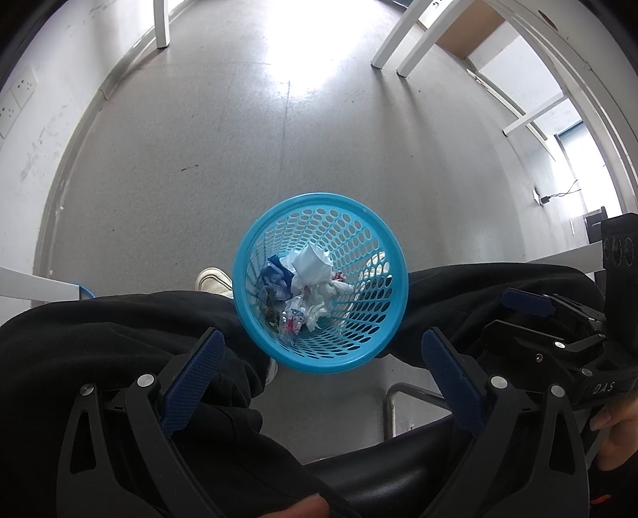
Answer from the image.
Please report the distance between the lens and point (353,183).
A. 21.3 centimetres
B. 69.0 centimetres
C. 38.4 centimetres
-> B
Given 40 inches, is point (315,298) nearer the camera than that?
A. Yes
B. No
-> A
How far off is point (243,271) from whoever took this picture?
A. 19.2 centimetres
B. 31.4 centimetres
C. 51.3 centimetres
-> B
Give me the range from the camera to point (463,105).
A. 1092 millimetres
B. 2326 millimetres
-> A
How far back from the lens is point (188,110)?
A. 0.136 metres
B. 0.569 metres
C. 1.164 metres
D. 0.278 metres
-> B
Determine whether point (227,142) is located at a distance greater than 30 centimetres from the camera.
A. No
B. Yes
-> B
